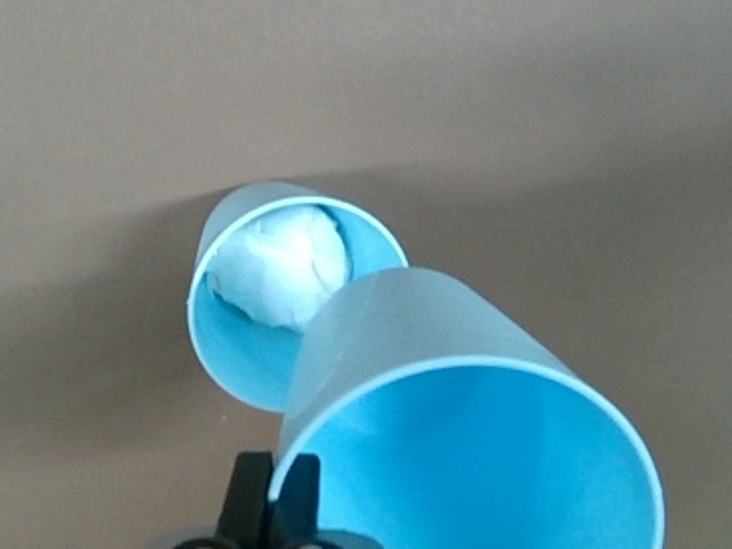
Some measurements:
Input: In this picture, how far from the camera is the point at (283, 279)? Reply in plain English.
Output: The depth of the point at (283, 279) is 0.315 m.
Input: In this picture, how far from the camera is the point at (436, 303)? Reply in plain English.
Output: The depth of the point at (436, 303) is 0.188 m.
Input: In this picture, how far from the camera is the point at (717, 249)? Reply in plain English.
Output: The depth of the point at (717, 249) is 0.397 m.
Input: In this picture, how far from the camera is the point at (363, 251)? Reply in plain English.
Output: The depth of the point at (363, 251) is 0.311 m.
Input: In this picture, how far from the camera is the point at (719, 237)? Reply in plain English.
Output: The depth of the point at (719, 237) is 0.395 m.
Input: In this picture, how far from the camera is the point at (189, 229)? Reply in plain English.
Output: The depth of the point at (189, 229) is 0.321 m.
Input: How far away does the point at (548, 209) sit from the point where this was shot? Reply in plain English.
Output: Measured from the camera, the point at (548, 209) is 0.364 m away.
